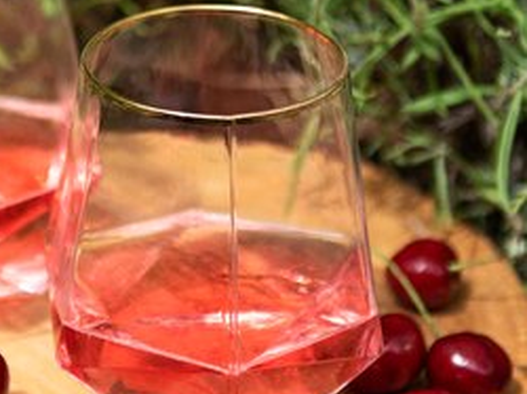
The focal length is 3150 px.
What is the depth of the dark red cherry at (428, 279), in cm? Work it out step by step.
Endpoints: (386, 274), (461, 274)
True size ≈ 2.3 cm
Size in pixels = 461 - 386 = 75 px
Distance from the camera = focal length * true size / size in pixels = 3150 * 2.3 / 75 = 96.6 cm
